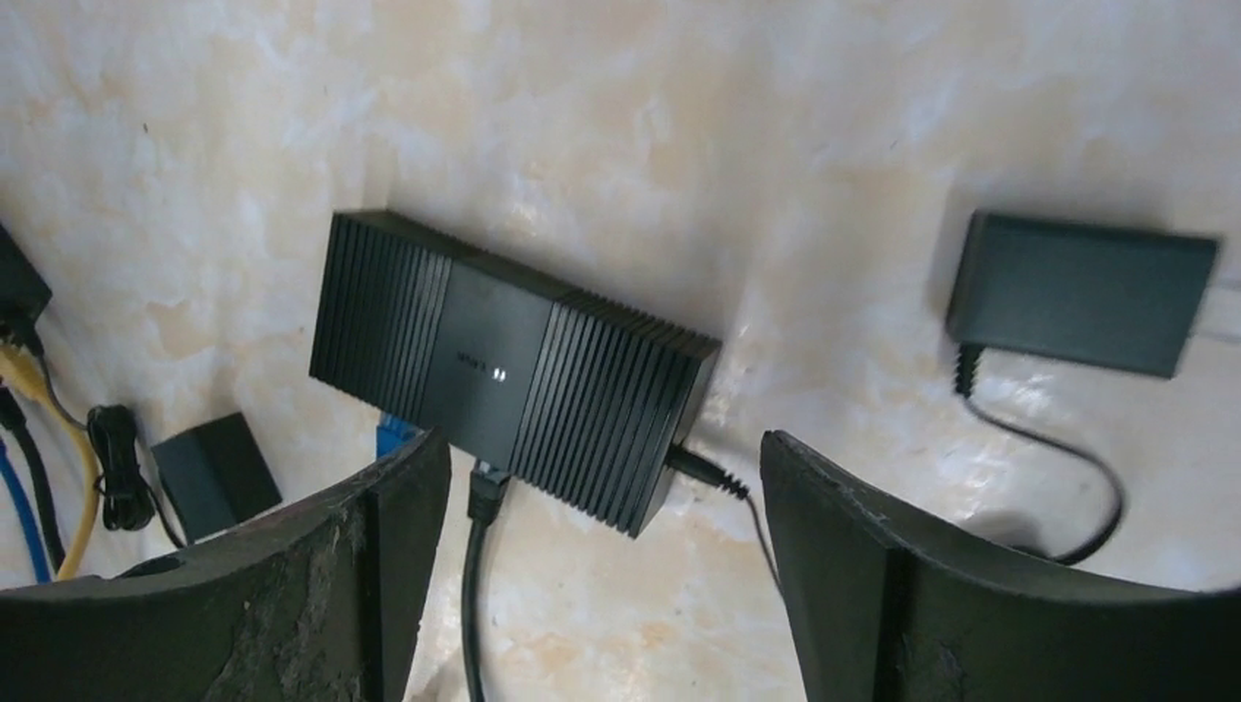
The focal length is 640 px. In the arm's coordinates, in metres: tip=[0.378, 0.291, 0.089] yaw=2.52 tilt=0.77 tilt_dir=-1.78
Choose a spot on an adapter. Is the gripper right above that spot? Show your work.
Adapter: at (558, 380)
Going straight down, the gripper lands at: (661, 397)
Gap right in the image ≈ -0.035 m
Gap up in the image ≈ 0.002 m
Image right, in the arm's axes = (cos(yaw), sin(yaw)) = (cos(2.52), sin(2.52)) = (-0.813, 0.582)
Image up, in the arm's axes = (-sin(yaw), cos(yaw)) = (-0.582, -0.813)
Move = gap right × image right + gap up × image up = -0.035 × (-0.813, 0.582) + 0.002 × (-0.582, -0.813) = (0.027, -0.022) m
Target = tip + move = (0.378, 0.291) + (0.027, -0.022) = (0.405, 0.269) m
Length of the move = √(0.027² + (-0.022)²) = 0.035 m
Lined up (within 0.02 m)? 0.035 ≥ 0.02, so no
